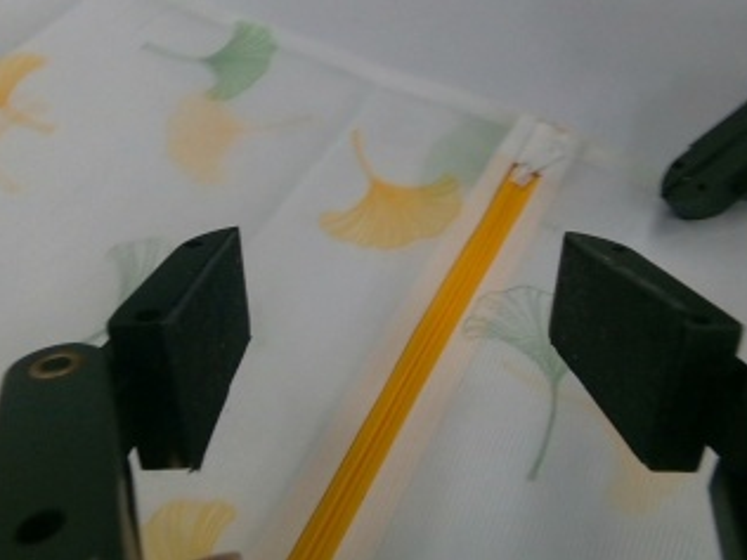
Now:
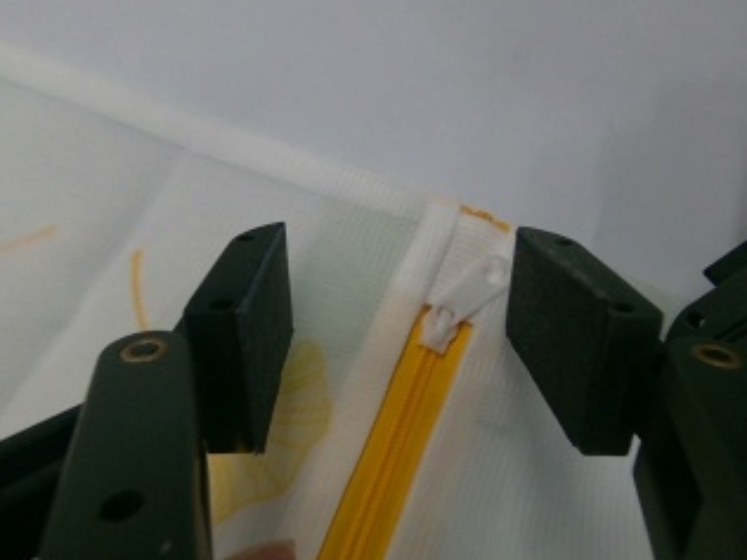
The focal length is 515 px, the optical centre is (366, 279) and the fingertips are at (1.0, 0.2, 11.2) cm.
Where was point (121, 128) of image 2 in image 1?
[343, 73]
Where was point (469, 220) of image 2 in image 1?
[542, 126]
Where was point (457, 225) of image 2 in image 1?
[534, 128]
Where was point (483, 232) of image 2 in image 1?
[550, 132]
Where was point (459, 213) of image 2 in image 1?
[537, 122]
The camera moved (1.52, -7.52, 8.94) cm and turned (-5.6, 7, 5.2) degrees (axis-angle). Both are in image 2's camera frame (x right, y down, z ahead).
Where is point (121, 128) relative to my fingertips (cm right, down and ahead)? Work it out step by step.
Same point in image 1: (343, 73)
Lens distortion: small
Without the rotation = (343, 73) rotated by (5.6, -7, -5.2) degrees = (255, 14)
Disparity in x = 255 - 121 = 134 px
Pixels from centre = 255 - 366 = -111 px
Depth = (focal length * move right - pixels from centre * move ahead) / disparity = (515 * 1.52 - (-111) * 8.94) / 134 = (782.8 - (-992.34)) / 134 = 1775.14 / 134 = 13.2 cm
Right of the camera = (x - centre x) * depth / focal length = (121 - 366) * 13.2 / 515 = -6.3 cm
Down from the camera = (y - centre y) * depth / focal length = (128 - 279) * 13.2 / 515 = -3.9 cm
Offset = (right, down, depth) - fingertips = (-6.3, -3.9, 13.2) - (1.0, 0.2, 11.2) = (-7.3, -4.1, 2.0) cm
Between the fingers? no
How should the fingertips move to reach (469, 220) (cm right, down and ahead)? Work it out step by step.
Same point in image 1: (542, 126)
Lens distortion: small
Without the rotation = (542, 126) rotated by (5.6, -7, -5.2) degrees = (462, 63)
Disparity in y = 63 - 220 = -157 px
Pixels from centre = 63 - 279 = -216 px
Depth = (focal length * move down - pixels from centre * move ahead) / disparity = (515 * (-7.52) - (-216) * 8.94) / (-157) = (-3872.8 - (-1931.04)) / (-157) = -1941.76 / (-157) = 12.4 cm
Right of the camera = (x - centre x) * depth / focal length = (469 - 366) * 12.4 / 515 = 2.5 cm
Down from the camera = (y - centre y) * depth / focal length = (220 - 279) * 12.4 / 515 = -1.4 cm
Offset = (right, down, depth) - fingertips = (2.5, -1.4, 12.4) - (1.0, 0.2, 11.2) = (1.5, -1.6, 1.2) cm
Between the fingers? no
